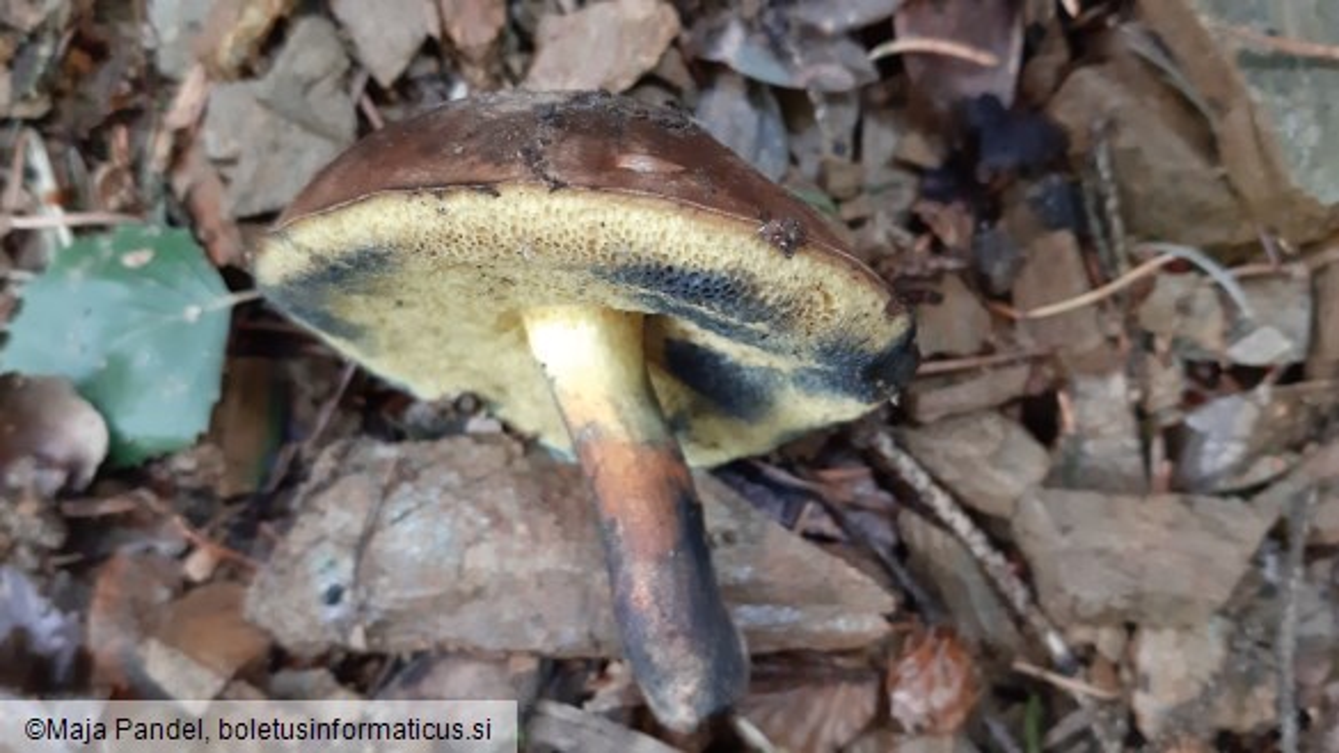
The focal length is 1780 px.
The image puts the thin twig near (976, 548) at a depth of 232 mm.
The image puts the mushroom stem near (644, 513) at a depth of 208 mm.
In real life, the mushroom stem near (644, 513) is about 50 mm long.
Going straight from the thin twig near (976, 548) to the mushroom stem near (644, 513) covers 49 mm.
Side to side, the width of the mushroom stem near (644, 513) is about 11 mm.
